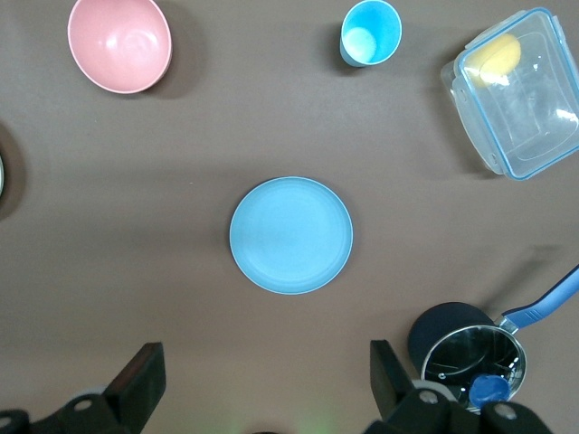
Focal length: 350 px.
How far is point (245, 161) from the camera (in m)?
0.560
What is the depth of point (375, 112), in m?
0.546
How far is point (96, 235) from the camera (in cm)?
58.5
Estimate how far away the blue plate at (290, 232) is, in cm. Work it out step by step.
Real size ≈ 20.1 cm
Opposite edges: (249, 277), (333, 193)
Size in the image = sqrt((333 - 249)^2 + (277 - 193)^2) = 119 px
Distance = focal length * real size / size in the image = 350 * 20.1 / 119 = 59.1 cm
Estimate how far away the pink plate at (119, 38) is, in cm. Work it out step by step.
Real size ≈ 13.3 cm
Opposite edges: (71, 47), (171, 47)
Size in the image = 171 - 71 = 100 px
Distance = focal length * real size / size in the image = 350 * 13.3 / 100 = 46.5 cm
